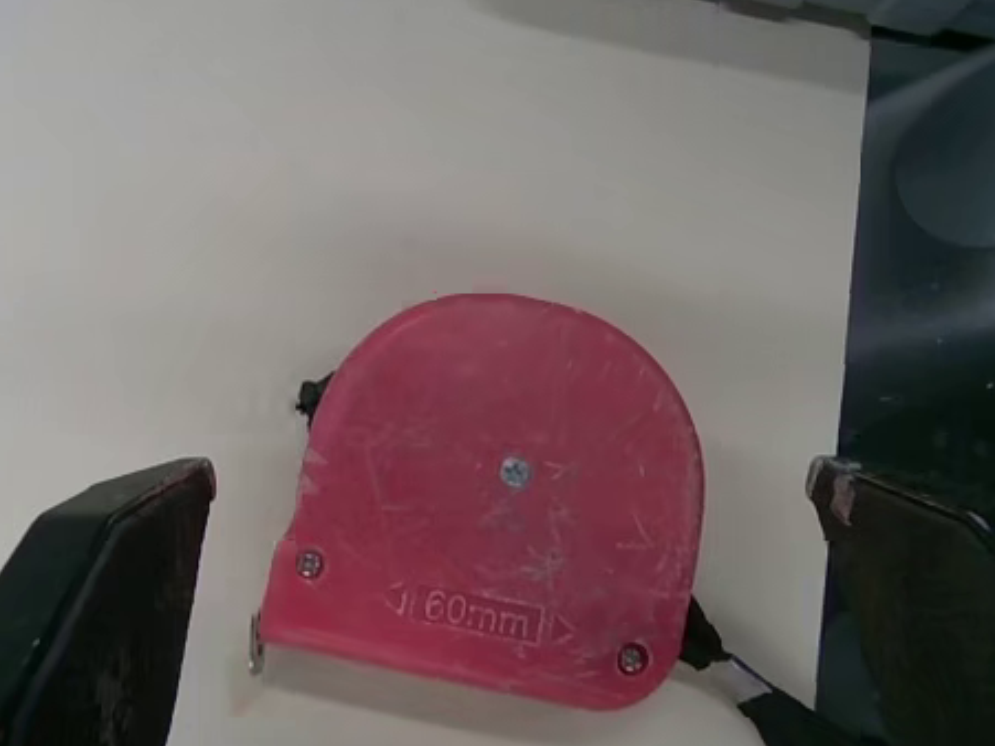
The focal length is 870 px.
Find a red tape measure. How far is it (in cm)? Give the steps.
Pixel: (493, 497)
Opposite edges: (303, 465), (702, 524)
Size in pixels = √((702 - 303)² + (524 - 465)²) = 403 px
Actual size ≈ 5.8 cm
Distance = focal length × actual size / size in pixels = 870 × 5.8 / 403 = 12.5 cm
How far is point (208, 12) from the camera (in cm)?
15.5
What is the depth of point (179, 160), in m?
0.149
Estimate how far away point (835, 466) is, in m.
0.099
